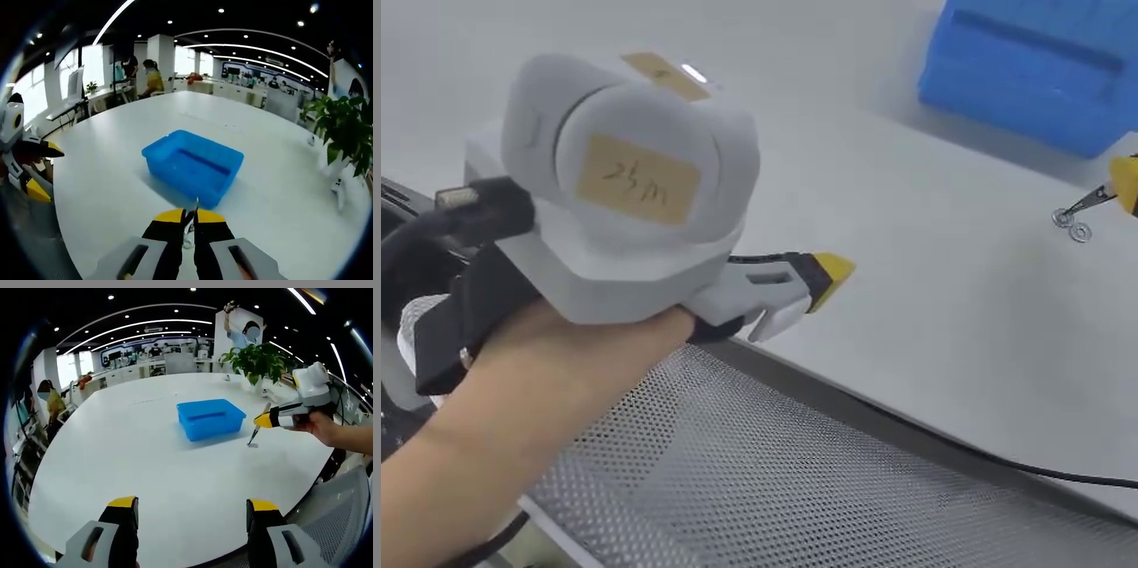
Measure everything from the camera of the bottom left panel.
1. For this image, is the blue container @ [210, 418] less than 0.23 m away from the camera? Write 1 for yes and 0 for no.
0
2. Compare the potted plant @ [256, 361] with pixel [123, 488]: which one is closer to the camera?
pixel [123, 488]
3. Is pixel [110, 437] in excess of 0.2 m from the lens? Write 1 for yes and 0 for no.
1
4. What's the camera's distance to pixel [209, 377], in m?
about 0.882 m
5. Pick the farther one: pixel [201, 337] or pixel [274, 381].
pixel [201, 337]
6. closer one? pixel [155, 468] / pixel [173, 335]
pixel [155, 468]
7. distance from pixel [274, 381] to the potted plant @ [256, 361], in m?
about 0.176 m
